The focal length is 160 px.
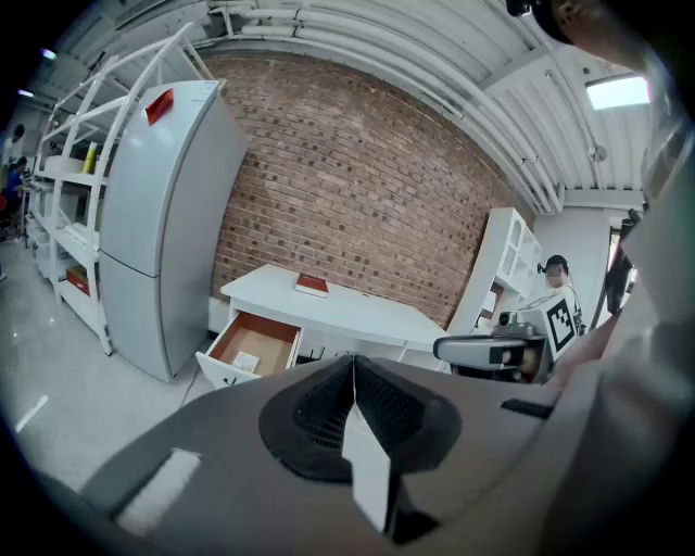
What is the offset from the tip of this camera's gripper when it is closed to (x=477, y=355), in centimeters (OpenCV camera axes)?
(13.6, 3.5, 3.9)

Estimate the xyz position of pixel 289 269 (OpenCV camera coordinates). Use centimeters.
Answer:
(-43.8, -5.5, 113.6)

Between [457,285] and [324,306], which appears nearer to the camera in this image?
[324,306]

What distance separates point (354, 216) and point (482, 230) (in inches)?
54.48

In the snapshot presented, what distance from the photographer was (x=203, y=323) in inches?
37.84

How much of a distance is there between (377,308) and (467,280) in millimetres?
1196

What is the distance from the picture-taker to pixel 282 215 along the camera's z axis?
3.417 ft

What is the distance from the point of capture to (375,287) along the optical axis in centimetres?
130.3

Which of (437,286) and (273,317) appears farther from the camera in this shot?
(437,286)

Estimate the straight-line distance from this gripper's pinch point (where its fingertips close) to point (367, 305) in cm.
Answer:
89.4

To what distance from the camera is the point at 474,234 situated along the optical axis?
1.399m

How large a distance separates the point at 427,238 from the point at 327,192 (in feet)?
2.900

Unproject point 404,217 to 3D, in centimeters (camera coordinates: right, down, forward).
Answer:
(42.6, -47.2, 121.8)

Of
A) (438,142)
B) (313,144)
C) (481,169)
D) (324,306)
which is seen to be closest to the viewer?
(324,306)

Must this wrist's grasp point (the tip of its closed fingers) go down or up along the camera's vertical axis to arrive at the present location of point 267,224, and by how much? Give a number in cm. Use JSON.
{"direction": "up", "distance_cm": 42.2}

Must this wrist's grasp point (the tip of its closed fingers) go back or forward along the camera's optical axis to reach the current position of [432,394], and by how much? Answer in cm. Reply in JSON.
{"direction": "back", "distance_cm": 5.8}

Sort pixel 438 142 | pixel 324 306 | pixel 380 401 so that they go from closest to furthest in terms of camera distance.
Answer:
pixel 380 401 → pixel 324 306 → pixel 438 142

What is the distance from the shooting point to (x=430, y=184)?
1192mm

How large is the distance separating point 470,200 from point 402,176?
2.580 feet

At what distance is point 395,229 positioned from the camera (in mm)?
1227

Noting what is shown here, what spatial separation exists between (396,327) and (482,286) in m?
1.094

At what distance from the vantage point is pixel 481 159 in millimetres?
1225

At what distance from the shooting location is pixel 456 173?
1.214 m

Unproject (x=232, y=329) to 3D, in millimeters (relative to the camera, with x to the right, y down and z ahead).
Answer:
(-510, 227, 608)

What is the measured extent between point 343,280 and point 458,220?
119.9 centimetres

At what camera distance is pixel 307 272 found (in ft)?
3.826
